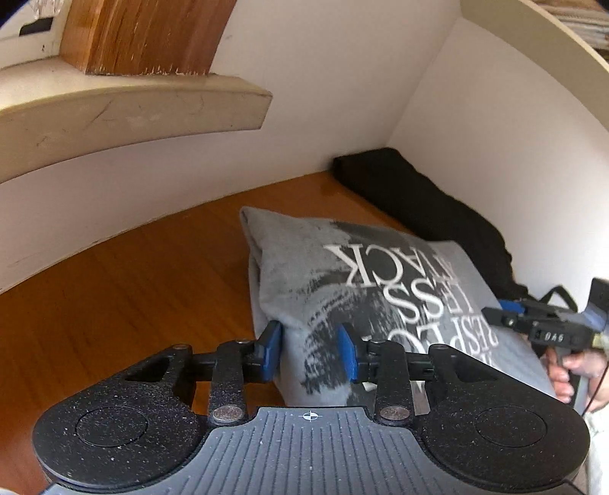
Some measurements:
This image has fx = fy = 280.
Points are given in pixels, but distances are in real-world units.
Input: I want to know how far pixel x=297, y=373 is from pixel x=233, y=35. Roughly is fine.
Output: About 21 centimeters.
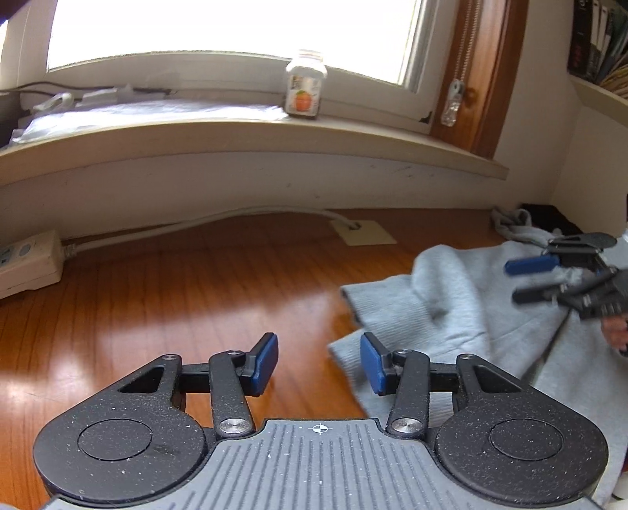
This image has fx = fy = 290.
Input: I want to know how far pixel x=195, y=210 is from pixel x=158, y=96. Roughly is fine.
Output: About 14 centimeters.
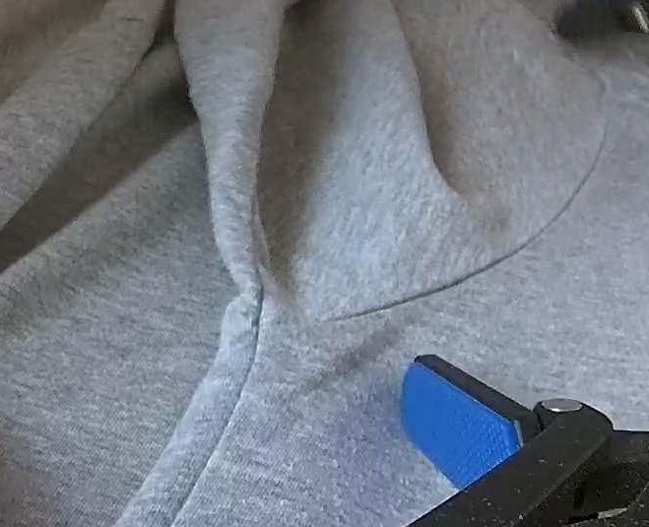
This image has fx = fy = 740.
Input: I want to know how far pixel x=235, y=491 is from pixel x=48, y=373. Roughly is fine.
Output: About 5 centimeters.
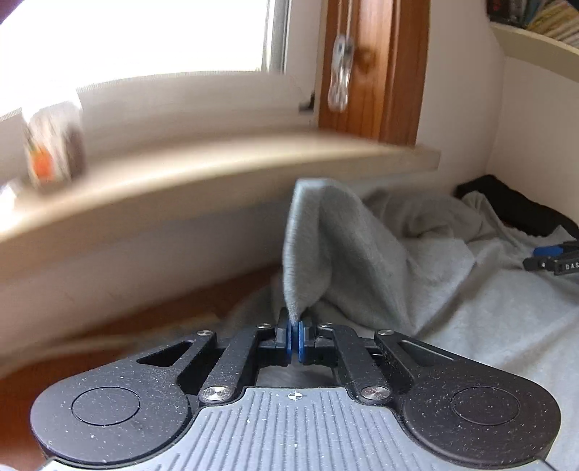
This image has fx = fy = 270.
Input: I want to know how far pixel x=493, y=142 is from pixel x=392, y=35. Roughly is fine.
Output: About 64 centimeters.
